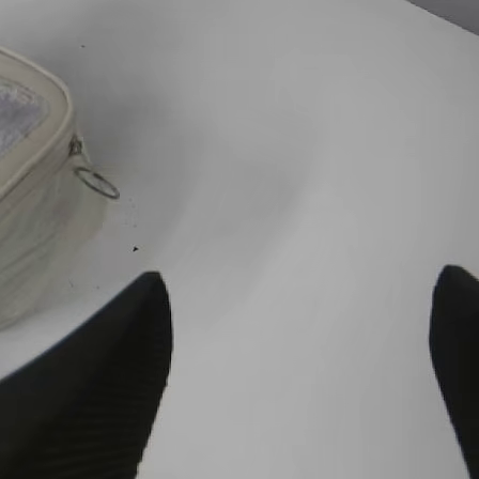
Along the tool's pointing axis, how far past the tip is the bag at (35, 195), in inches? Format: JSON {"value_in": 6.1}
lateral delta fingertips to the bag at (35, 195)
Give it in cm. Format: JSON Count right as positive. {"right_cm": -13.6}
